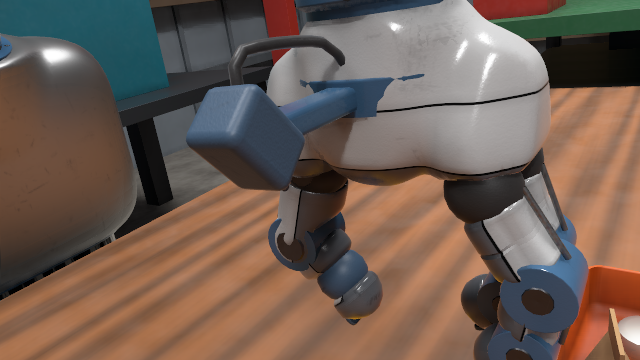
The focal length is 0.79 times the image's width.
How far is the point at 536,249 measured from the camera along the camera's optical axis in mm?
157

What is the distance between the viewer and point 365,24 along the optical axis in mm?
157

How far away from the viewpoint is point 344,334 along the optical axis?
0.366 meters

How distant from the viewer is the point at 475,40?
0.155 m

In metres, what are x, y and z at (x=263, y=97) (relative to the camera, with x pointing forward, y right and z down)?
(0.123, -0.014, -0.020)

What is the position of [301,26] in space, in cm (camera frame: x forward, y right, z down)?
(585.5, -21.3, -176.4)

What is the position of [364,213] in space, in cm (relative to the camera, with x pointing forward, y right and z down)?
(56.3, 4.9, 3.7)

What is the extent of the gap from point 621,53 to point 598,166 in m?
3.378

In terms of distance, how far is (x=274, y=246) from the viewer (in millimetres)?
234

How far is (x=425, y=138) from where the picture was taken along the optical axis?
0.523 ft

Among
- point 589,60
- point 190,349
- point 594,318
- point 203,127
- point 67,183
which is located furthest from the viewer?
point 589,60

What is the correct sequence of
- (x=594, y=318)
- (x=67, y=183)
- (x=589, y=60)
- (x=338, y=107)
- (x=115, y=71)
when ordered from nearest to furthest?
(x=338, y=107) < (x=594, y=318) < (x=67, y=183) < (x=115, y=71) < (x=589, y=60)

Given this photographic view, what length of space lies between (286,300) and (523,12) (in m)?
2.229

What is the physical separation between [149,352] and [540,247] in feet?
1.032

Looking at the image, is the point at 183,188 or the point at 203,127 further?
the point at 183,188

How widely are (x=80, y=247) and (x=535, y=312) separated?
651 millimetres

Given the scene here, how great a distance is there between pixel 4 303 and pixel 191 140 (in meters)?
0.467

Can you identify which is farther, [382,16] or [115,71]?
[115,71]

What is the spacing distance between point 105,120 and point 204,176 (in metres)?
3.053

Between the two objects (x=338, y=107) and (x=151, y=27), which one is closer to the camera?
(x=338, y=107)

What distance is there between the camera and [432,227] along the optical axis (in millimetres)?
507

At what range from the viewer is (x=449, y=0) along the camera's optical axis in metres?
0.160

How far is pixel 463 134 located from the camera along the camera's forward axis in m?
0.151
